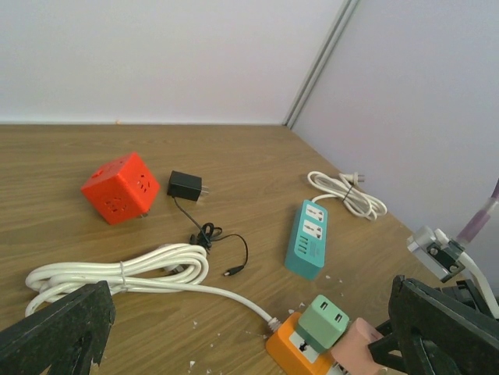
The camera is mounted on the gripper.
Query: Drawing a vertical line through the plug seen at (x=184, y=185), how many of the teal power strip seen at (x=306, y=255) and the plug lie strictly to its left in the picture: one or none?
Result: none
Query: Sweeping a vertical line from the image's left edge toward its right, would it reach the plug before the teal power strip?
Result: yes
